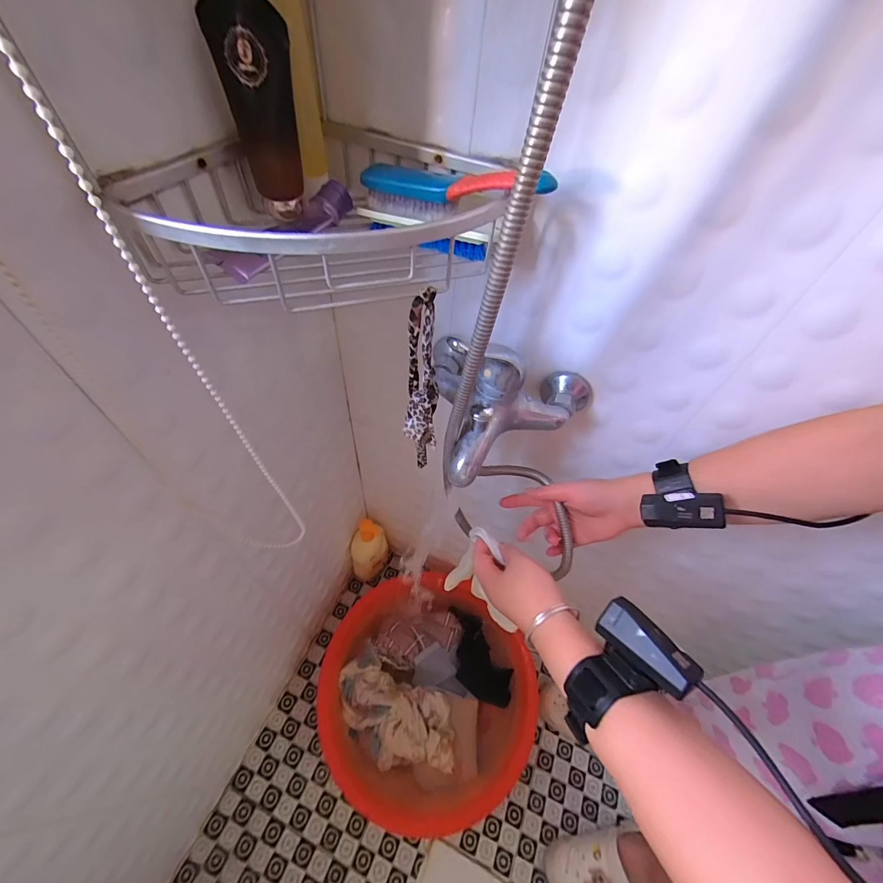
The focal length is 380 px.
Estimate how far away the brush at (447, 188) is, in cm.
29.9
